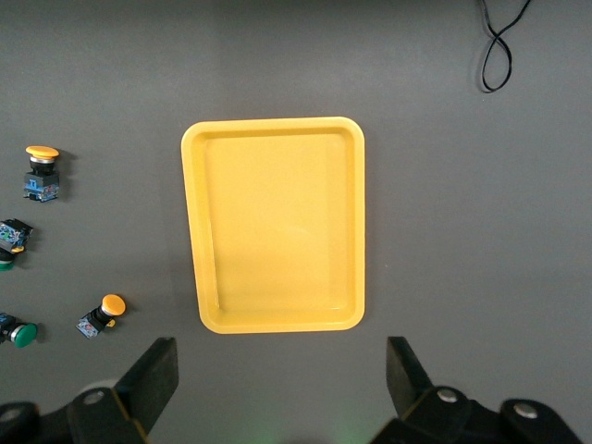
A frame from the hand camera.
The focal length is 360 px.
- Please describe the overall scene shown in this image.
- A yellow rectangular tray with rounded corners lies empty on a plain grey surface. Several small dark objects with orange or green round ends and blue patterned sections are scattered to its left, and a thin black cable lies at the upper right. The two dark jaws of a gripper extend into view along the bottom edge.
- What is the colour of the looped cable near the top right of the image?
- Black
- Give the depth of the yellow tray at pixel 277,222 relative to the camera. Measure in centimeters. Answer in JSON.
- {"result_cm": 57.2}
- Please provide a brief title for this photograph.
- Tray and Small Objects Before a Gripper
